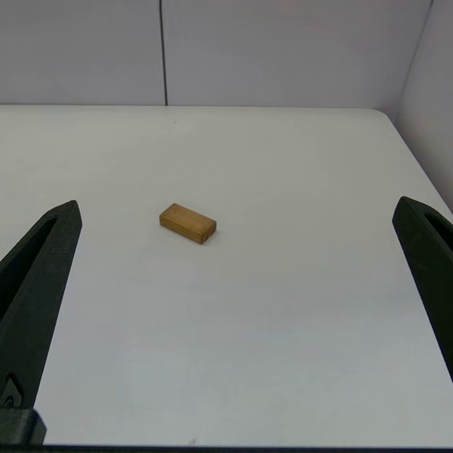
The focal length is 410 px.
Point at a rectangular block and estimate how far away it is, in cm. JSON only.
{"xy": [190, 224], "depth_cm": 44.0}
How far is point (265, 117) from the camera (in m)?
0.683
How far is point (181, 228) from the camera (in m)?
0.445
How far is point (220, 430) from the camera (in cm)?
28.9
